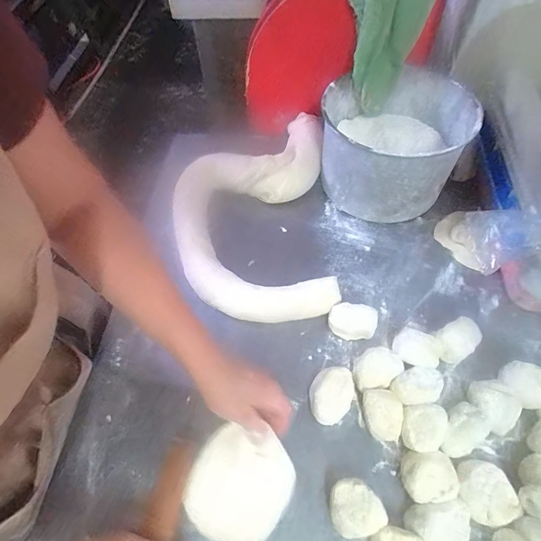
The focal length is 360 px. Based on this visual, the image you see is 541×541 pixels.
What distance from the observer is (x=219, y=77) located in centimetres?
117.2

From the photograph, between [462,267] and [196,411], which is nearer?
[196,411]

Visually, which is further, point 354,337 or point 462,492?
point 354,337

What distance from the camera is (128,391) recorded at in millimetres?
452

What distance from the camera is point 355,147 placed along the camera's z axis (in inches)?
18.58

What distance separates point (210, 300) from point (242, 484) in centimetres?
22.5

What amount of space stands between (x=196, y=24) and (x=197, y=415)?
44.08 inches

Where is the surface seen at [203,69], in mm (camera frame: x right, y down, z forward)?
(-224, -669, 1194)

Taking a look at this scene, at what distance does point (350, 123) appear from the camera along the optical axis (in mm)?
622

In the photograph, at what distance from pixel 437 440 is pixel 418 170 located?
323mm

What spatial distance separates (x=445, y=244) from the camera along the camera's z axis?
542 mm

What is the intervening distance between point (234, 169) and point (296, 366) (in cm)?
33.0

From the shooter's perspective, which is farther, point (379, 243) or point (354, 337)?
point (379, 243)

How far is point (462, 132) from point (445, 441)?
0.426 meters

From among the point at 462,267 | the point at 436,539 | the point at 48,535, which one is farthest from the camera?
the point at 462,267

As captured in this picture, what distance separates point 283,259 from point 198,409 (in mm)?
243

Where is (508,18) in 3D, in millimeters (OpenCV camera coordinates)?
(337, -357, 506)

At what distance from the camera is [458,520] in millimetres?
349

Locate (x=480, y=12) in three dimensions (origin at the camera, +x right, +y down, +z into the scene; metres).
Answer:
(0.295, -0.361, 0.501)

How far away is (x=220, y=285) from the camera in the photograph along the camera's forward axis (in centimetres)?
50.0

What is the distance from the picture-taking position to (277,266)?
1.782 ft

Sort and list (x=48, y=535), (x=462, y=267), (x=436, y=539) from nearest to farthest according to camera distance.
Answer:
1. (x=436, y=539)
2. (x=48, y=535)
3. (x=462, y=267)

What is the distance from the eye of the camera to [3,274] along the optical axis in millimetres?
194
